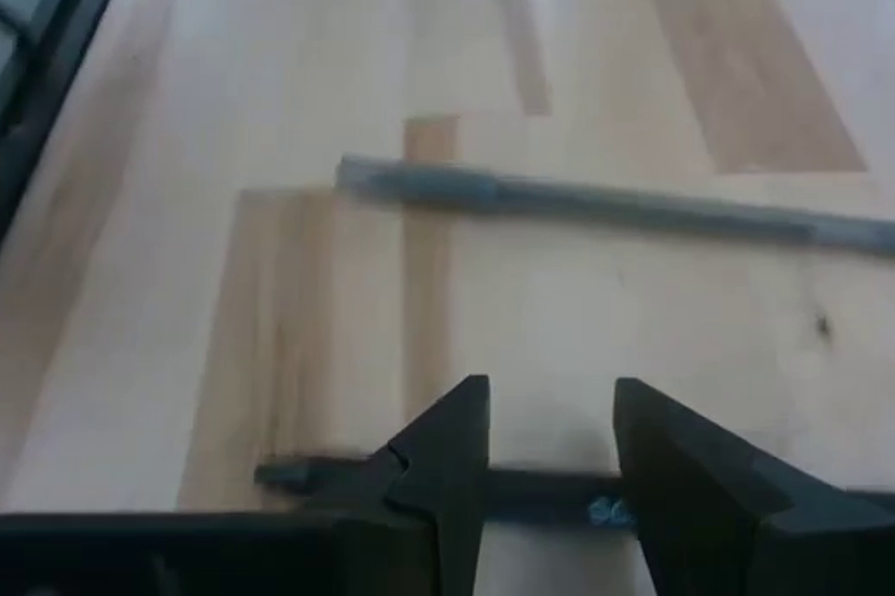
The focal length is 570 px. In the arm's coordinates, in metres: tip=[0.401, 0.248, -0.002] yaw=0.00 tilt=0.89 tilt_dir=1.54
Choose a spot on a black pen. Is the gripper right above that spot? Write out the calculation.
Black pen: pixel (534, 496)
Where the gripper would land: (547, 418)
Error right in the image ~ -0.003 m
Error up in the image ~ -0.017 m
Image right, in the arm's axes = (cos(yaw), sin(yaw)) = (cos(0.00), sin(0.00)) = (1.000, 0.000)
Image up, in the arm's axes = (-sin(yaw), cos(yaw)) = (0.000, 1.000)
Move = error right * image right + error up * image up = -0.003 * (1.000, 0.000) + (-0.017) * (0.000, 1.000) = (-0.003, -0.017) m
Goal = tip + move = (0.401, 0.248) + (-0.003, -0.017) = (0.398, 0.231) m
Length of the move = sqrt((-0.003)**2 + (-0.017)**2) = 0.017 m
Lined up (within 0.02 m)? 0.017 < 0.02, so yes
